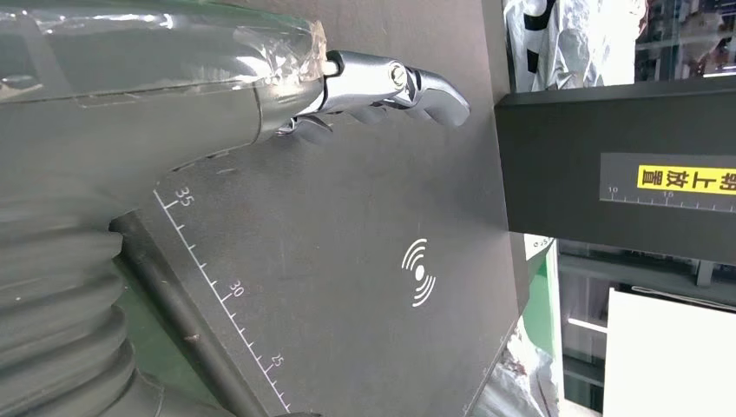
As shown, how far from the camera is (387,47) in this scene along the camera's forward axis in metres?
0.230

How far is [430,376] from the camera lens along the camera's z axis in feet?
0.981

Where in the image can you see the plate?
[347, 261]

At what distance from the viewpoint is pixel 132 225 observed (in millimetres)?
133
